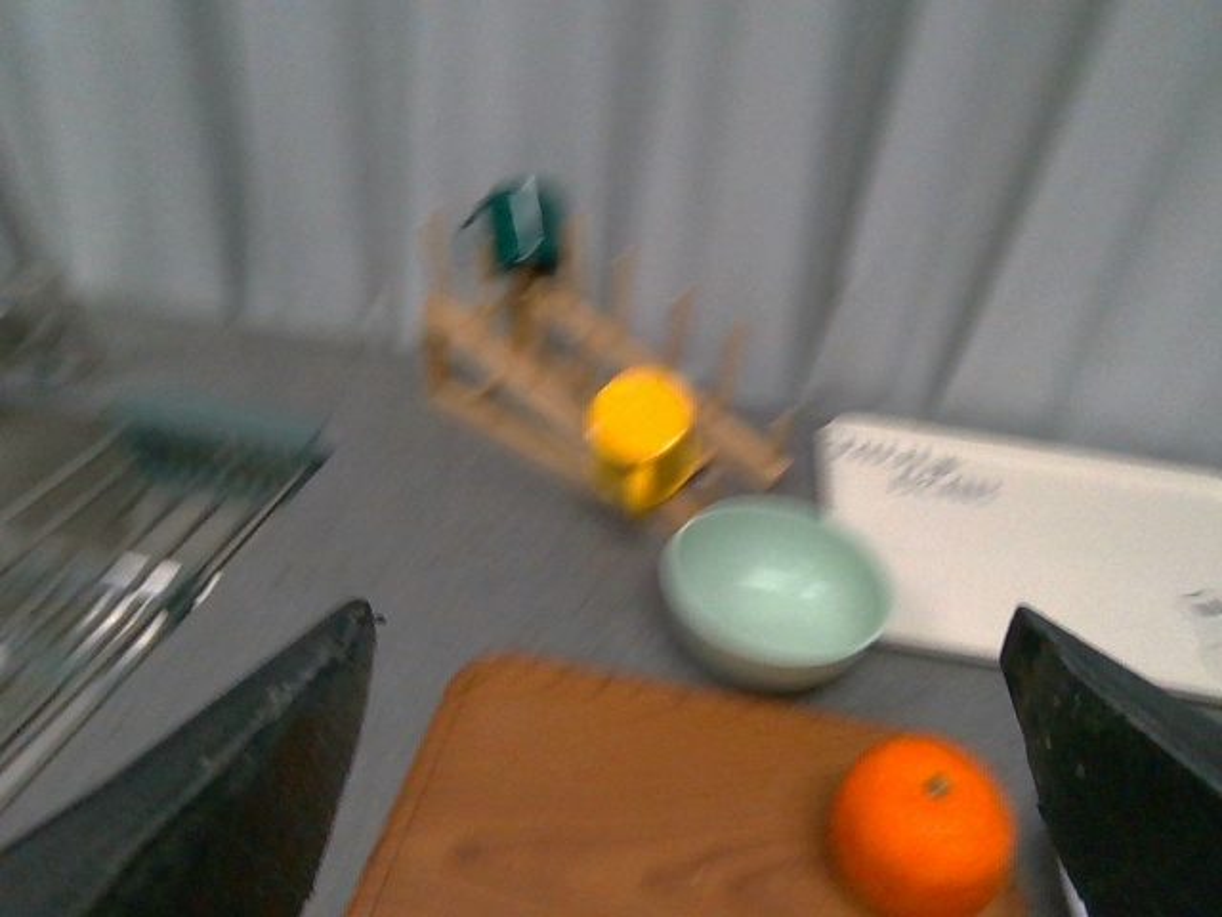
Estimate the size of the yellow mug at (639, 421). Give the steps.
Real size ≈ 9.7 cm
Edge pixels: (636, 368), (646, 509)
Size in pixels = √((646 - 636)² + (509 - 368)²) = 141 px
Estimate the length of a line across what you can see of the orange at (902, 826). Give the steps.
Real size ≈ 8.1 cm
Edge pixels: (831, 826), (1014, 826)
Size in pixels = 1014 - 831 = 183 px
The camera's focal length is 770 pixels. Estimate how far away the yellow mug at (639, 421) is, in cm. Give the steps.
Distance = focal length × real size / size in pixels = 770 × 9.7 / 141 = 53.0 cm
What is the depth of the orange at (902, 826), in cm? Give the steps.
Distance = focal length × real size / size in pixels = 770 × 8.1 / 183 = 34.1 cm
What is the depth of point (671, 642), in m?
0.48
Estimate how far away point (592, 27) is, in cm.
60.8
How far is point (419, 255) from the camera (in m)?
0.74
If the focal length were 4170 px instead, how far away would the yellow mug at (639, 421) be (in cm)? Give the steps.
Distance = focal length × real size / size in pixels = 4170 × 9.7 / 141 = 286.9 cm
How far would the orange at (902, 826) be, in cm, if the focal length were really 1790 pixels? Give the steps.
Distance = focal length × real size / size in pixels = 1790 × 8.1 / 183 = 79.2 cm
